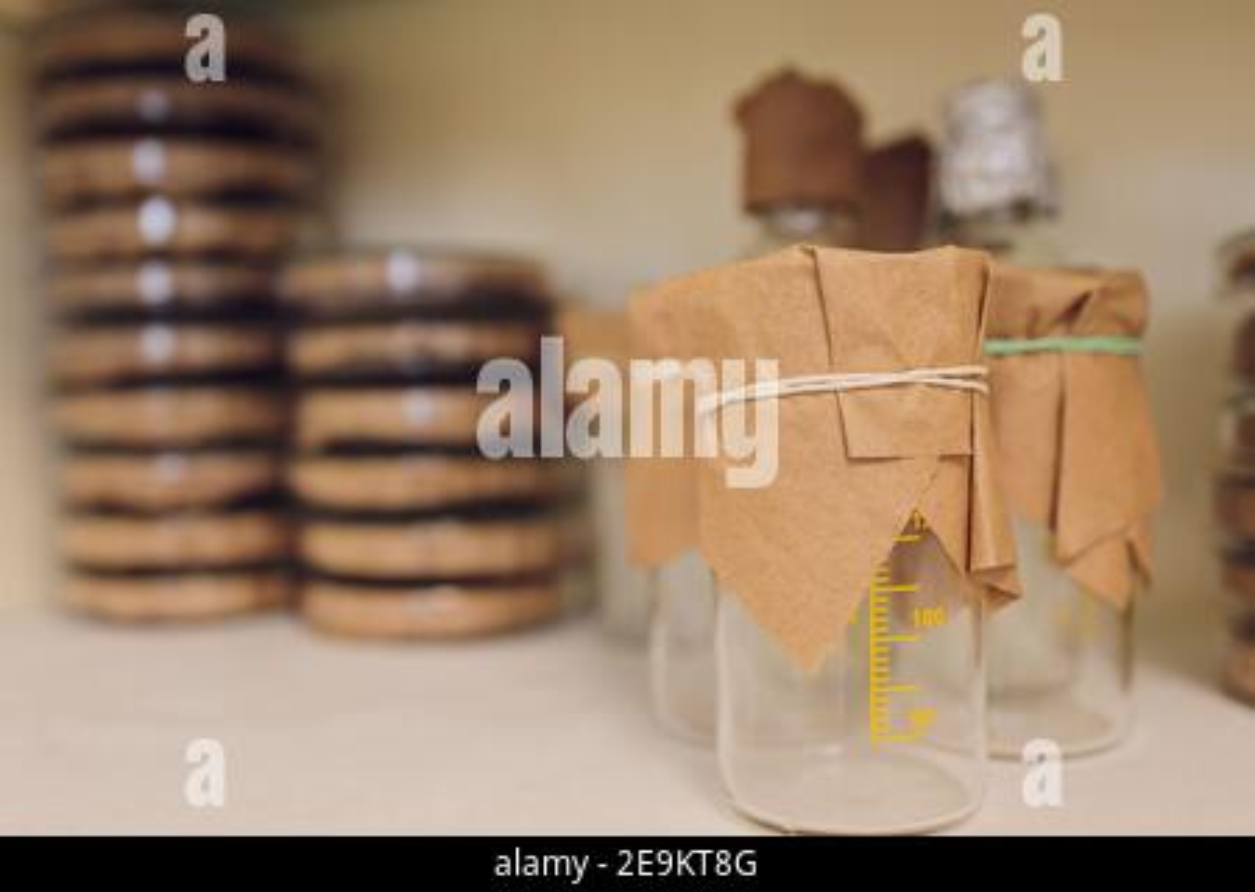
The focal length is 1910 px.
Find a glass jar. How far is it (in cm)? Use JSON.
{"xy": [863, 709], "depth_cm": 43.8}
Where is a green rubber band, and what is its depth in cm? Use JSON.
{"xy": [1063, 347], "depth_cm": 44.4}
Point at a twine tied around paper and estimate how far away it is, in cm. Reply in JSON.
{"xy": [849, 383], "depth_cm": 38.7}
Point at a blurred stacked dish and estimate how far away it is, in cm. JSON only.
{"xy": [168, 308], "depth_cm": 62.1}
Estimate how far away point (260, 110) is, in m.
0.629
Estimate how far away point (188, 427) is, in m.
0.619
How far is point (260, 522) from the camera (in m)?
0.636
